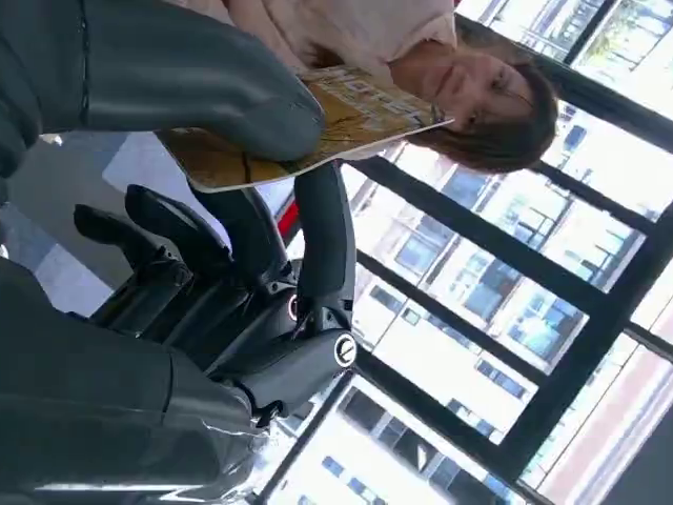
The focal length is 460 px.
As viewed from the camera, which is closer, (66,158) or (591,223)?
(66,158)

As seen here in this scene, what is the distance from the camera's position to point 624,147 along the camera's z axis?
341.4 cm

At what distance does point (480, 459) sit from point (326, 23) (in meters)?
3.097

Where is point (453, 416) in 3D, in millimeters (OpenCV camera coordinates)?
(832, 1169, 3279)

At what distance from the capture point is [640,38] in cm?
357.6

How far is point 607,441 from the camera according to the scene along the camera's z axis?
326.5 centimetres

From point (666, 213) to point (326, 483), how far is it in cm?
307.7

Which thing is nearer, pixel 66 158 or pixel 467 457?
pixel 66 158

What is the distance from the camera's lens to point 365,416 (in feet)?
11.356

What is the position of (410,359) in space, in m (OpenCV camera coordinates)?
(0.552, 0.804, 3.454)

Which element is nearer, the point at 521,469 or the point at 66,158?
the point at 66,158

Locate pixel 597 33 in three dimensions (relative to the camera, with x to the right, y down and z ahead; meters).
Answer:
(2.029, -1.709, 3.634)

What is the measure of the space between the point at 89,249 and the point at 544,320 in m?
3.100

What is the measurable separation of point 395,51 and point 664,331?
3430 millimetres

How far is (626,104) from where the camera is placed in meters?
3.352

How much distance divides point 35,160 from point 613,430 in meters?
3.780

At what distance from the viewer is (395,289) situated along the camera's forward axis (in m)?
3.566

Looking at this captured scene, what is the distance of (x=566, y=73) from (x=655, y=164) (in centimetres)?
91.4

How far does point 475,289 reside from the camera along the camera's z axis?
3460 millimetres

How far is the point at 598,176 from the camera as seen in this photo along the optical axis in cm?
342.8

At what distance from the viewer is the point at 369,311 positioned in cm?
358.8
